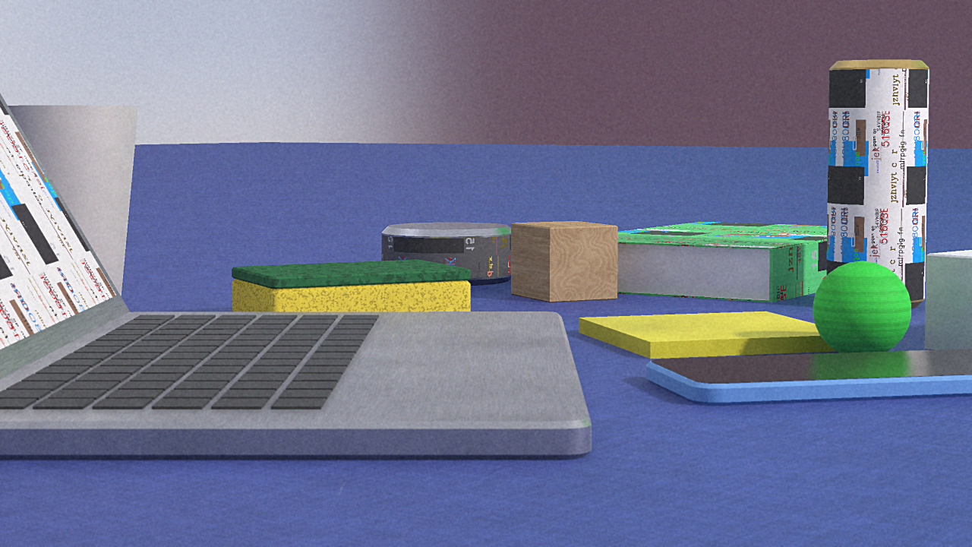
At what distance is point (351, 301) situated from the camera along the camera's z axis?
0.903m

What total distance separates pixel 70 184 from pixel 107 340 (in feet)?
0.681

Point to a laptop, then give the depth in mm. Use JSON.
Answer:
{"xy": [254, 365], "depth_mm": 666}

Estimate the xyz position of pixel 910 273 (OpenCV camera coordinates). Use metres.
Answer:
(0.228, 0.000, 0.965)

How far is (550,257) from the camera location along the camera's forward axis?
100.5cm

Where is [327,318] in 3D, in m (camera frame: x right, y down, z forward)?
(-0.072, 0.021, 0.817)

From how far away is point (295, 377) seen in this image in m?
0.633

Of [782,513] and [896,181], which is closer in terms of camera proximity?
[782,513]

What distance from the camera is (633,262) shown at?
105.4 cm

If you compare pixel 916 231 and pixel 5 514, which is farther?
pixel 916 231

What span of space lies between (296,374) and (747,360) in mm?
185

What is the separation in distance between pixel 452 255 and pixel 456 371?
448 millimetres

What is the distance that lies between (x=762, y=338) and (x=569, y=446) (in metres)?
0.262

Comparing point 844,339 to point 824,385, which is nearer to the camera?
point 824,385

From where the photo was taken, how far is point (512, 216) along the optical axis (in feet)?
6.109

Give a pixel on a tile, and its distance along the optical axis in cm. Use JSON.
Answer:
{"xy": [706, 334], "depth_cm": 80.1}

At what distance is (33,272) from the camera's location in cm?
74.4

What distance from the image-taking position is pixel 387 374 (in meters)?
0.648

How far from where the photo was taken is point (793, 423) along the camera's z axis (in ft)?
2.011
